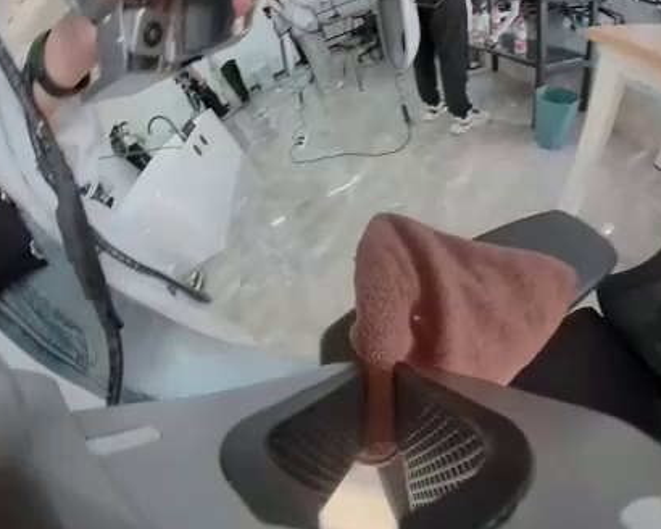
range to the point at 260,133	2.63 m
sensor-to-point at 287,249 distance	1.39 m
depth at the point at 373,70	2.34 m
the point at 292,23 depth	1.77 m
